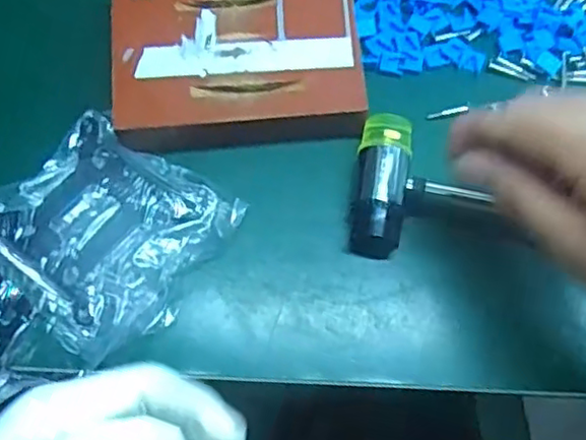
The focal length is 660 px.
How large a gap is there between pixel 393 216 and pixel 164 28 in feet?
0.55

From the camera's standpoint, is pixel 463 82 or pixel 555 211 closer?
pixel 555 211

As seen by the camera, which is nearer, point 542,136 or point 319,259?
point 542,136

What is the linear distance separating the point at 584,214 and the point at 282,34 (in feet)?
0.64

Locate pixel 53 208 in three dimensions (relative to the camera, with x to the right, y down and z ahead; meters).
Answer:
(-0.133, -0.006, 0.363)

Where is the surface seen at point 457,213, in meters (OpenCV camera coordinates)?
(0.088, -0.003, 0.355)

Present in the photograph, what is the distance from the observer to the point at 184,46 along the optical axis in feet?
1.21

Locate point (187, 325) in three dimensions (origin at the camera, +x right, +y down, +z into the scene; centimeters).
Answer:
(-5.6, 5.6, 34.6)

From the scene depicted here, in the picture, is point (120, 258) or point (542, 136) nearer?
point (542, 136)

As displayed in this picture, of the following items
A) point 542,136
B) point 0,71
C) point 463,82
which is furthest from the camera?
point 0,71

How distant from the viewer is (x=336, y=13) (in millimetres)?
377

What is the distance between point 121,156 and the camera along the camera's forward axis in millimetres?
374

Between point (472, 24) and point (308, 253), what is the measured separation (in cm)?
17.8

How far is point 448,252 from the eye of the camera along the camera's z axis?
14.04 inches

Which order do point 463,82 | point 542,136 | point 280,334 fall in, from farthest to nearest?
point 463,82, point 280,334, point 542,136

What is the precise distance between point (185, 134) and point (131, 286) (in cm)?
8.9

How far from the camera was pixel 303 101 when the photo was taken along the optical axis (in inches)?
14.25

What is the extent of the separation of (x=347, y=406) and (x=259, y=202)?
29.4 centimetres

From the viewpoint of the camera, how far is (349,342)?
1.139 feet

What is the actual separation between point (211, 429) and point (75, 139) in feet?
0.63

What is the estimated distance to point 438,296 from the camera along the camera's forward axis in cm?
35.6

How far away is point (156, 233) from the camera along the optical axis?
14.14 inches

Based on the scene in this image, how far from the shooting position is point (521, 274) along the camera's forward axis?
0.35 meters
